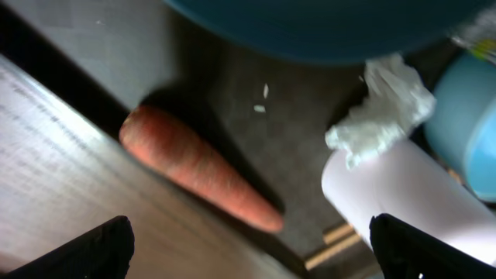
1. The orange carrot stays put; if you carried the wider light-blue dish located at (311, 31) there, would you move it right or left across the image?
Left
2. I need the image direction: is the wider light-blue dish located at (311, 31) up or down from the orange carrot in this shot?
Up
